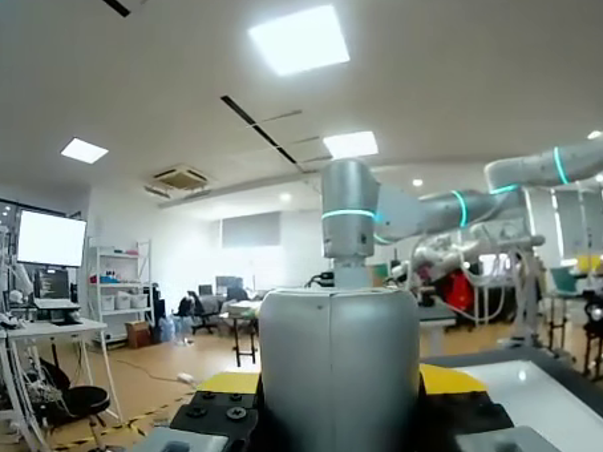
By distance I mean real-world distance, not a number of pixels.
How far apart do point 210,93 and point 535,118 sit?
3477 millimetres

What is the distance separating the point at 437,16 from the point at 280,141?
2.288 meters

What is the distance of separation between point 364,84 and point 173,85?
1.675m

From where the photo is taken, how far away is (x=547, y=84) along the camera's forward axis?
1.635 metres

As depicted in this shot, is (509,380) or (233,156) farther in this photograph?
(233,156)

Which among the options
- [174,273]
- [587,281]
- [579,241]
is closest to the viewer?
[587,281]

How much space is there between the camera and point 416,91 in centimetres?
224.8

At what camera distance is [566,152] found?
17.26 inches

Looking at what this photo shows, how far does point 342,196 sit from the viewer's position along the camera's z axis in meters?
0.498

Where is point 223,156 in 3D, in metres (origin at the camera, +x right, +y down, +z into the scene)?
(-1.040, -0.918, 3.545)

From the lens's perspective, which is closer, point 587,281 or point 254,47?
point 254,47

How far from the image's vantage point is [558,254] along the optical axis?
334.6 cm

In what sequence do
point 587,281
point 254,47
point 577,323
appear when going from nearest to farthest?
1. point 254,47
2. point 577,323
3. point 587,281

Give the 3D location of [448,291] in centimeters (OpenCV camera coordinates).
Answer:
(227.0, 101.9, 387.2)

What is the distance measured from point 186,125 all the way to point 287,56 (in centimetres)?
144.1

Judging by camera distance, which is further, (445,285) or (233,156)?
(445,285)

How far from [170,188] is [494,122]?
190.18 inches

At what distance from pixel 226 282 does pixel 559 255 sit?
244.80 inches

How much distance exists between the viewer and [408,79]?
209.4 centimetres

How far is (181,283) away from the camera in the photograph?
205.35 inches

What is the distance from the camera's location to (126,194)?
14.274 feet

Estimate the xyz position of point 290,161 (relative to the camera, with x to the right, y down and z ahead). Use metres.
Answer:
(-0.173, -0.902, 3.886)

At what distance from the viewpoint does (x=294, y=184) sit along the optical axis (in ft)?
14.825
